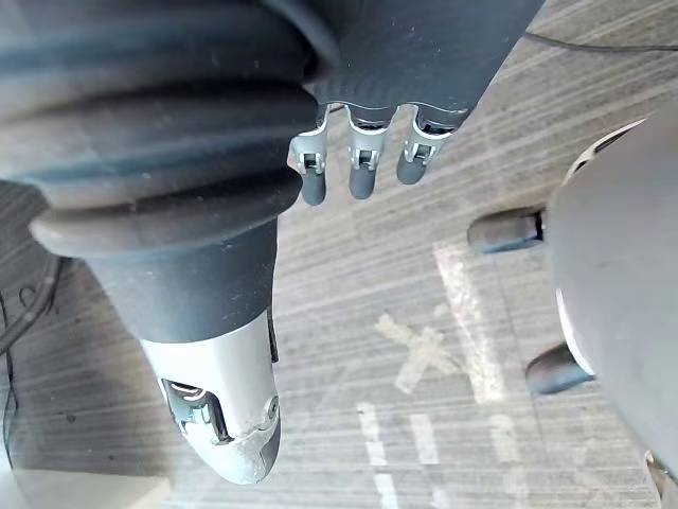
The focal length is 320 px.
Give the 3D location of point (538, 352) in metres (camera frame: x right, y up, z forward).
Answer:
(0.385, -0.159, 0.596)

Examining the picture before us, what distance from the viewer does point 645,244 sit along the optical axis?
125mm

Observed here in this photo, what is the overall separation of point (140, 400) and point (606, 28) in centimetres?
151.5

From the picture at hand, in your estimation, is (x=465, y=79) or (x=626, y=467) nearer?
(x=465, y=79)

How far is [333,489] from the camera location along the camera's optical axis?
0.831 m

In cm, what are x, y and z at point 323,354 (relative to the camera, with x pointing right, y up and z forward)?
(-1.7, -21.5, 78.6)

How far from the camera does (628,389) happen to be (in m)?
0.136

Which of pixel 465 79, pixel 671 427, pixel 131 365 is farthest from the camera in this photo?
pixel 131 365

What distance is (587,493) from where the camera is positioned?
1.951 ft

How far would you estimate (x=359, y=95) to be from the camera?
0.094 metres

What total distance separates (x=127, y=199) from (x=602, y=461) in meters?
0.831

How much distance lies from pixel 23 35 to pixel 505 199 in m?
0.652

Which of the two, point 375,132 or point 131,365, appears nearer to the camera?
point 375,132

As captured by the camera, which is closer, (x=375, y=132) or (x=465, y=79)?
(x=465, y=79)

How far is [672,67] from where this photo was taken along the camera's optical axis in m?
0.465

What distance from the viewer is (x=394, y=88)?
0.092 meters

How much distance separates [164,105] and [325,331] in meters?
0.755

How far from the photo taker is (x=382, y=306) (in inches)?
27.73

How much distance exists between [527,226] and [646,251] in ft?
1.614

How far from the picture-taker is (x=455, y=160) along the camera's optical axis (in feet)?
1.971

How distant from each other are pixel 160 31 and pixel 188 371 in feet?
0.153

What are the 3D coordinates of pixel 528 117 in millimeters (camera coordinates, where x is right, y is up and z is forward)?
(335, 254, 547)

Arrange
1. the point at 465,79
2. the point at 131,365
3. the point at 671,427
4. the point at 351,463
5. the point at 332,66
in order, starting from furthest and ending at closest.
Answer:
the point at 131,365 > the point at 351,463 > the point at 671,427 > the point at 465,79 > the point at 332,66
